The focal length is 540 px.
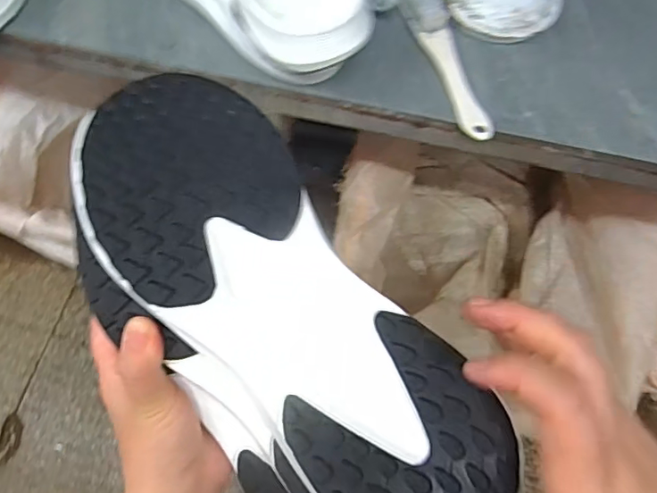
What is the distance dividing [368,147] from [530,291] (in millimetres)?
365

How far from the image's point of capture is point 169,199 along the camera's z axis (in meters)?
0.27

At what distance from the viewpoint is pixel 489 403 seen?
250 millimetres

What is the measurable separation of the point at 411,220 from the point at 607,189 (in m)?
0.37

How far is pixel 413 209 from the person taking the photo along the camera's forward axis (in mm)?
1133

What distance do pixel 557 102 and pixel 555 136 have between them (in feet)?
0.12

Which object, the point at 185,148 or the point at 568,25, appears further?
the point at 568,25

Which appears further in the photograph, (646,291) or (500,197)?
(500,197)

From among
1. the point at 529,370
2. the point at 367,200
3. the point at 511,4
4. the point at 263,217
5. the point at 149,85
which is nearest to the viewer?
the point at 529,370

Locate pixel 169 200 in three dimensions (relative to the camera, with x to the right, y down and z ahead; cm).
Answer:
(-8.1, -2.3, 26.7)

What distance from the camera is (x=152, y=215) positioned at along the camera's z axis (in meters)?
0.26

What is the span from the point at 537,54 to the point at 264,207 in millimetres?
358

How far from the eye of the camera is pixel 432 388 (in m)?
0.25

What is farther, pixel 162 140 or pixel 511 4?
pixel 511 4

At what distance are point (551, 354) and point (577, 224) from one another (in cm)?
79.2

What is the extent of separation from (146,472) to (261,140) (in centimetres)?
18.5

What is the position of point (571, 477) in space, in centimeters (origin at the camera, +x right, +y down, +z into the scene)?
(9.0, 8.6, 21.7)

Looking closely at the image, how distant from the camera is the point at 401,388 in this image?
9.82 inches

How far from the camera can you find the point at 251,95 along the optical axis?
1.591 feet

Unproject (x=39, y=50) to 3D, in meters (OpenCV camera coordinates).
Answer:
(-0.280, -0.190, 0.497)

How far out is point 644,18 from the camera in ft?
1.77

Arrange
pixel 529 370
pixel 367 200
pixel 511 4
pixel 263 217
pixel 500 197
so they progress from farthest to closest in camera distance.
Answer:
pixel 500 197 > pixel 367 200 > pixel 511 4 > pixel 263 217 > pixel 529 370

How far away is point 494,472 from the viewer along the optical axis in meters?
0.24
